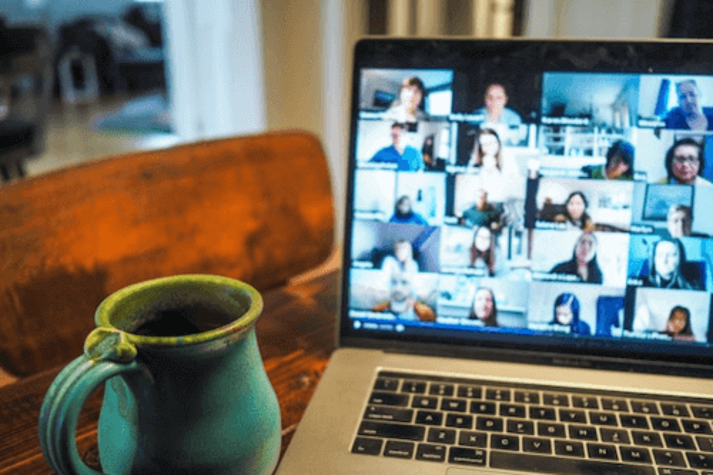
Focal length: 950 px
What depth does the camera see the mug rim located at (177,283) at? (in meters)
0.529 meters
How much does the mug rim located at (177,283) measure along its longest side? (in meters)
0.085 meters
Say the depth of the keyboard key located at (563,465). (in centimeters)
53.8 centimeters
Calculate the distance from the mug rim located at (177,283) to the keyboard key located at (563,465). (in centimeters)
24.1 centimeters
